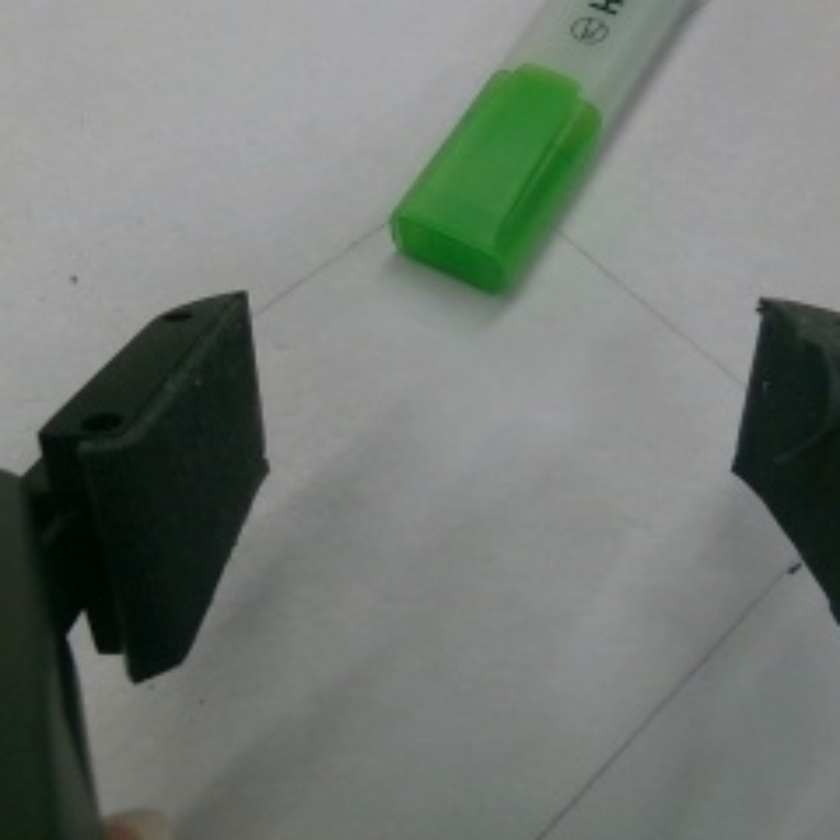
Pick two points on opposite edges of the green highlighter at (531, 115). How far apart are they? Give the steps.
Actual size ≈ 2.3 cm
Edge pixels: (488, 87), (590, 155)
Size in pixels = √((590 - 488)² + (155 - 87)²) = 123 px
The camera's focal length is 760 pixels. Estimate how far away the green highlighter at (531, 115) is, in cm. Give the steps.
Depth = focal length × actual size / size in pixels = 760 × 2.3 / 123 = 14.2 cm
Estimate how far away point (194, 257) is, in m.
0.144
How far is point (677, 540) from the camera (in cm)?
12.0
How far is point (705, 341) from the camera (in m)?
0.135
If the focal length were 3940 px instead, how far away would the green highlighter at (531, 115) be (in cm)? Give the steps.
Depth = focal length × actual size / size in pixels = 3940 × 2.3 / 123 = 73.7 cm
